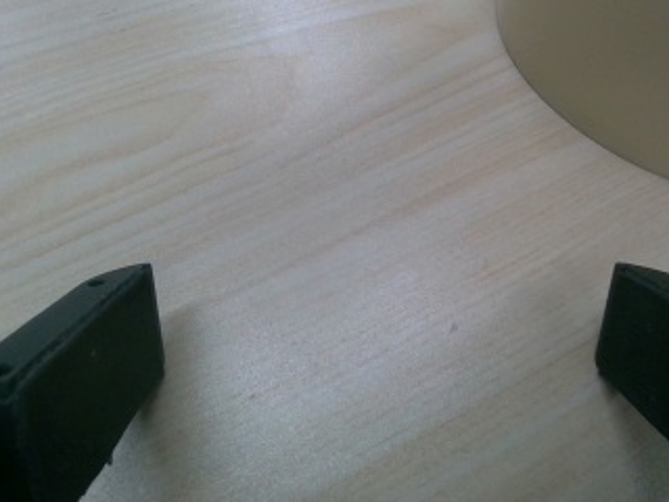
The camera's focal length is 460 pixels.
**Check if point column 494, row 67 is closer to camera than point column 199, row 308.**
no

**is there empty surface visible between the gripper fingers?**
Yes, the surface between the fingers is clear.

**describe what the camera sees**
Two dark gripper fingers sit at the lower left and right over a wood-grain surface, with part of a curved object at the top right.

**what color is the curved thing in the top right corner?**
It's beige or tan.

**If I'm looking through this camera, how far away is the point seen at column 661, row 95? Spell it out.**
twelve centimetres

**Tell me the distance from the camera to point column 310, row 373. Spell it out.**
eleven centimetres

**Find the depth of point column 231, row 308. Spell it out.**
twelve centimetres

